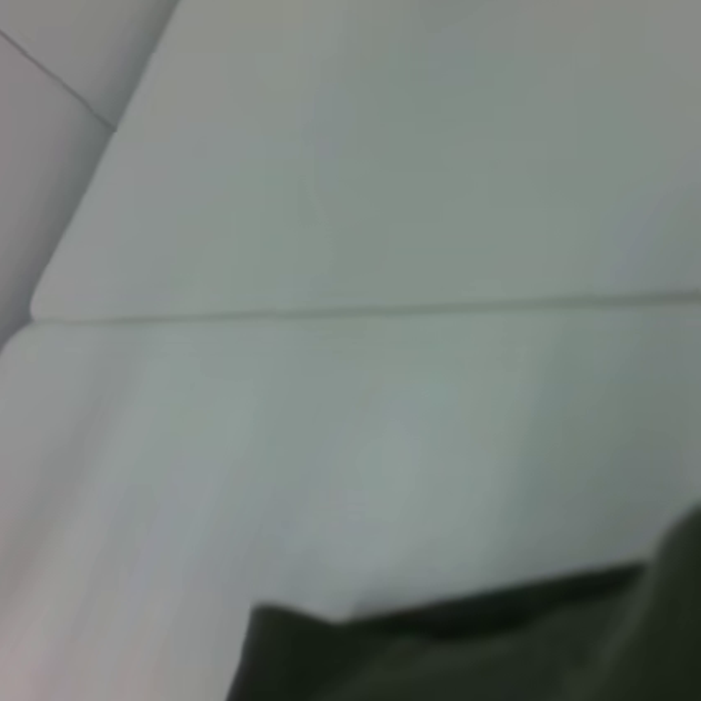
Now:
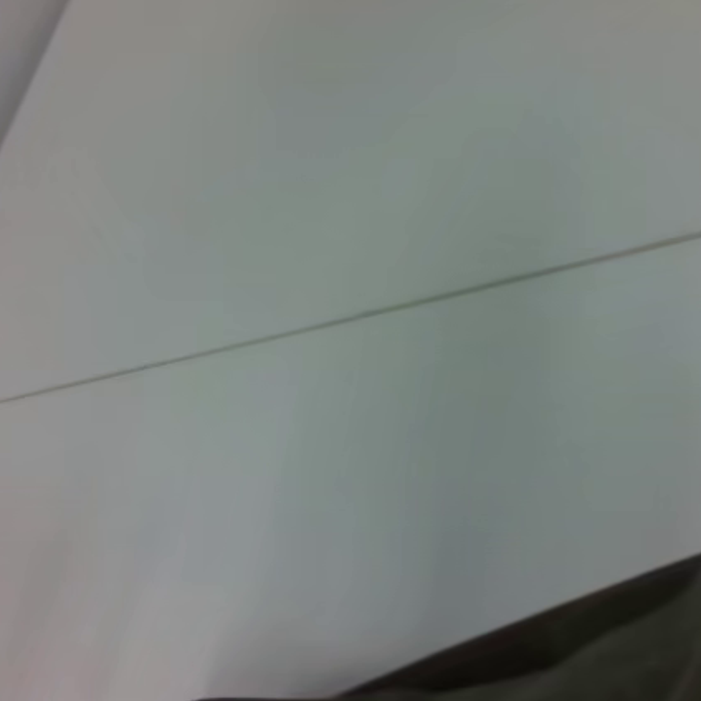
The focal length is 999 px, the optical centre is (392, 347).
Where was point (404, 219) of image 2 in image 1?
[475, 230]
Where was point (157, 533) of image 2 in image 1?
[250, 459]
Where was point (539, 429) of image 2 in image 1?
[550, 434]
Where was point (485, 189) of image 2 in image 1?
[544, 218]
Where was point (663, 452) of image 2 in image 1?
[637, 471]
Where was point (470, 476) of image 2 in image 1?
[492, 462]
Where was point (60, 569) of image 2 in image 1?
[172, 473]
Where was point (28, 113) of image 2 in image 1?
[170, 50]
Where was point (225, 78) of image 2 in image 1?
[345, 58]
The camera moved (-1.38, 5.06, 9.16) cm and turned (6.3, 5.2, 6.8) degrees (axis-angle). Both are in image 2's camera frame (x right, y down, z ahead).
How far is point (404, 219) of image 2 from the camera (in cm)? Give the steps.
Same point in image 1: (475, 230)
Lens distortion: small
Corrected for the turn = (475, 230) rotated by (-6.3, -5.2, -6.8) degrees = (376, 337)
Disparity in y = 337 - 219 = 118 px
Pixels from centre = 337 - 347 = -10 px
Depth = (focal length * move down - pixels from centre * move ahead) / disparity = (999 * 5.06 - (-10) * 9.16) / 118 = (5054.94 - (-91.6)) / 118 = 5146.54 / 118 = 43.6 cm
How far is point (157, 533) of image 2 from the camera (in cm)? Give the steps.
Same point in image 1: (250, 459)
Lens distortion: small
Corrected for the turn = (250, 459) rotated by (-6.3, -5.2, -6.8) degrees = (174, 597)
Disparity in y = 597 - 533 = 64 px
Pixels from centre = 597 - 347 = 250 px
Depth = (focal length * move down - pixels from centre * move ahead) / disparity = (999 * 5.06 - 250 * 9.16) / 64 = (5054.94 - 2290) / 64 = 2764.94 / 64 = 43.2 cm
